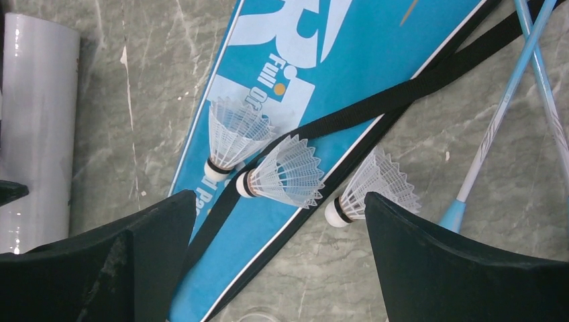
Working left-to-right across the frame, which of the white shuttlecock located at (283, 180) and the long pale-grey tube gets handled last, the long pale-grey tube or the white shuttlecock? the white shuttlecock
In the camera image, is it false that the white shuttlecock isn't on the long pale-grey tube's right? yes
